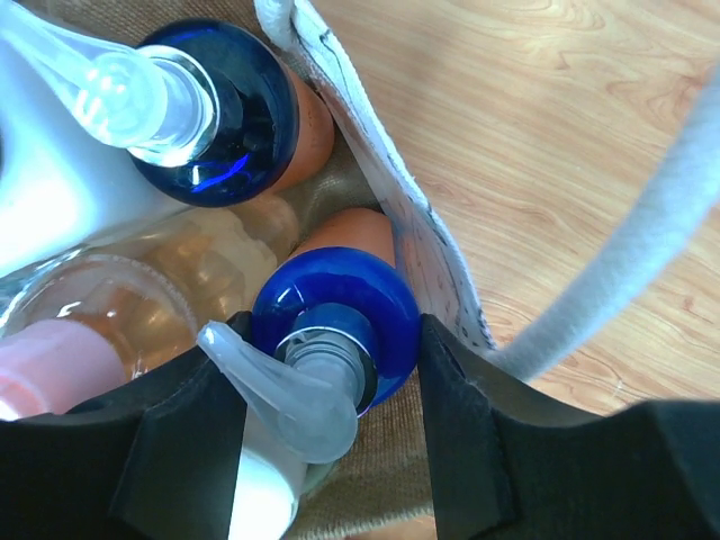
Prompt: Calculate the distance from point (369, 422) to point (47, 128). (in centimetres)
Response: 16.0cm

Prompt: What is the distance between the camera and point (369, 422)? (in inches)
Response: 7.7in

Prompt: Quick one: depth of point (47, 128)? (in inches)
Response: 4.3in

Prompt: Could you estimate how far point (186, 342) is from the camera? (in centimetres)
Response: 12.8cm

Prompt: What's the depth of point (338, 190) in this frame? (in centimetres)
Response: 26.2cm

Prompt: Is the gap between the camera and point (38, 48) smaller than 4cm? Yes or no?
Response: no

